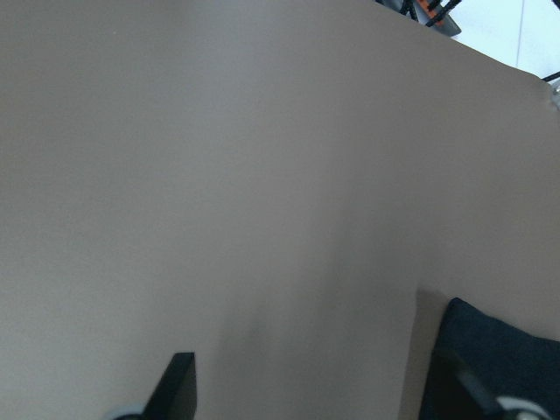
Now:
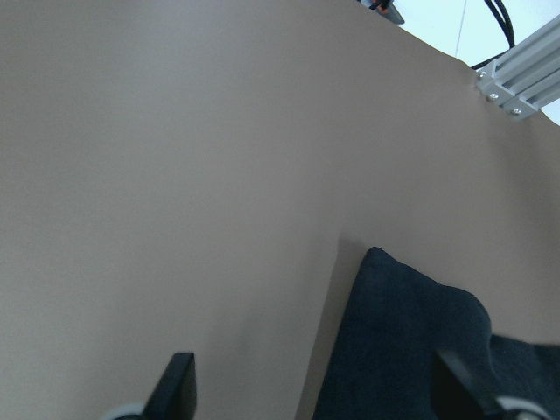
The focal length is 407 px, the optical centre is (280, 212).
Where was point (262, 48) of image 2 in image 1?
[318, 84]
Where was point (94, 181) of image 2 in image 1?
[156, 251]
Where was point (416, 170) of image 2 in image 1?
[493, 203]
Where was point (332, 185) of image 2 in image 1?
[403, 229]
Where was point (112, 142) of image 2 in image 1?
[170, 205]
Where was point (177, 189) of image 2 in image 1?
[240, 251]
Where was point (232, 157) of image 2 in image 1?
[295, 209]
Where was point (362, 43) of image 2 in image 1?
[424, 65]
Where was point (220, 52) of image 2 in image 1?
[274, 93]
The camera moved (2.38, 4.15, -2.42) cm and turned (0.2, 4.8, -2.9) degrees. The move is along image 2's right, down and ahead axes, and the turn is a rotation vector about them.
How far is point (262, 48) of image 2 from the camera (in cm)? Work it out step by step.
Match in image 1: (318, 84)
Lens distortion: small
With the camera's turn undone = (318, 84) rotated by (-0.2, -4.8, 2.9) degrees = (290, 87)
Disparity in y = 87 - 48 = 39 px
Pixels from centre = 87 - 212 = -125 px
Depth = (focal length × move down - pixels from centre × move ahead) / disparity = (407 × 4.15 - (-125) × (-2.42)) / 39 = (1689.05 - 302.5) / 39 = 1386.55 / 39 = 35.6 cm
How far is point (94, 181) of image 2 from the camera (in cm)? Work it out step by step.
Match in image 1: (156, 251)
Lens distortion: small
With the camera's turn undone = (156, 251) rotated by (-0.2, -4.8, 2.9) degrees = (116, 246)
Disparity in y = 246 - 181 = 65 px
Pixels from centre = 246 - 212 = 34 px
Depth = (focal length × move down - pixels from centre × move ahead) / disparity = (407 × 4.15 - 34 × (-2.42)) / 65 = (1689.05 - (-82.28)) / 65 = 1771.33 / 65 = 27.3 cm
